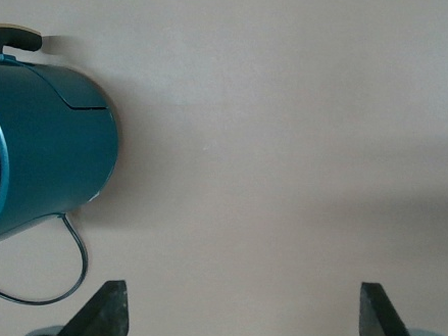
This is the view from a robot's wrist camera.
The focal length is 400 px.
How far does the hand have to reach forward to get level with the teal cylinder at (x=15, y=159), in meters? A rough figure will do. Approximately 0.23 m.
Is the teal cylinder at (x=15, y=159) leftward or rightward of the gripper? Left.
